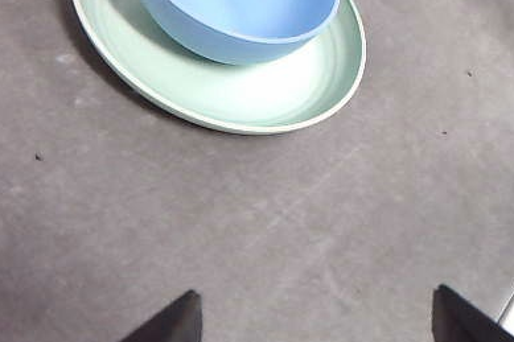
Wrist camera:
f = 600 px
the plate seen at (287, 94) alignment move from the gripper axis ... left by 2.3 cm; down by 3.0 cm
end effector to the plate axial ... 29.9 cm
